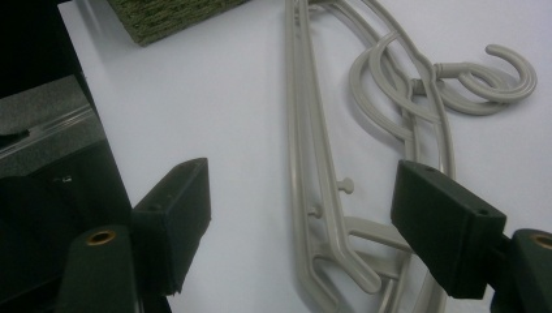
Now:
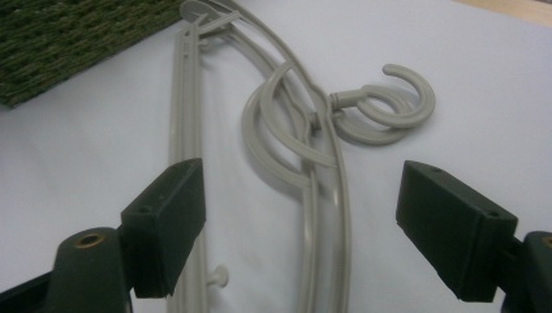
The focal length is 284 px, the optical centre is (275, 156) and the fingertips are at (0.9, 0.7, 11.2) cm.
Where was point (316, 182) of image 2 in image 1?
[419, 134]
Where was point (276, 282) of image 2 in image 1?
[377, 206]
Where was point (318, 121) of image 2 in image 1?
[421, 86]
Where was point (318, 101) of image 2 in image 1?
[422, 68]
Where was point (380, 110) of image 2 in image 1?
[480, 83]
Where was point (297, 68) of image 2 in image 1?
[402, 39]
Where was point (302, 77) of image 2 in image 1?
[407, 47]
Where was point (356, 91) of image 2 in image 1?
[459, 64]
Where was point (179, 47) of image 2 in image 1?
[289, 9]
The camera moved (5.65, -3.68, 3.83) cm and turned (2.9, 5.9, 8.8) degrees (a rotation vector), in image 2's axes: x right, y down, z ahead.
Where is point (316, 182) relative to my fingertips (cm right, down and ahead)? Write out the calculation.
Same point in image 1: (419, 134)
Lens distortion: small
With the camera's turn undone = (419, 134) rotated by (-2.9, -5.9, -8.8) degrees = (380, 130)
Parallax in x = 380 - 316 = 64 px
Pixels from centre = 380 - 275 = 105 px
Depth = (focal length × move right - pixels from centre × move ahead) / parallax = (284 × 5.65 - 105 × 3.83) / 64 = (1604.6 - 402.15) / 64 = 1202.45 / 64 = 18.8 cm
Right of the camera = (x - centre x) × depth / focal length = (316 - 275) × 18.8 / 284 = 2.7 cm
Down from the camera = (y - centre y) × depth / focal length = (182 - 156) × 18.8 / 284 = 1.7 cm
From the fingertips = (right, down, depth) - fingertips = (2.7, 1.7, 18.8) - (0.9, 0.7, 11.2) = (1.8, 1.0, 7.6) cm
If I closed now, would that point be between the fingertips? no
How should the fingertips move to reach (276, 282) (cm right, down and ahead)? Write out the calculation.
Same point in image 1: (377, 206)
Lens distortion: small
With the camera's turn undone = (377, 206) rotated by (-2.9, -5.9, -8.8) degrees = (353, 205)
Parallax in x = 353 - 276 = 77 px
Pixels from centre = 353 - 275 = 78 px
Depth = (focal length × move right - pixels from centre × move ahead) / parallax = (284 × 5.65 - 78 × 3.83) / 77 = (1604.6 - 298.74) / 77 = 1305.86 / 77 = 17.0 cm
Right of the camera = (x - centre x) × depth / focal length = (276 - 275) × 17.0 / 284 = 0.1 cm
Down from the camera = (y - centre y) × depth / focal length = (282 - 156) × 17.0 / 284 = 7.5 cm
From the fingertips = (right, down, depth) - fingertips = (0.1, 7.5, 17.0) - (0.9, 0.7, 11.2) = (-0.8, 6.8, 5.8) cm
If I closed now, would that point be between the fingertips? no
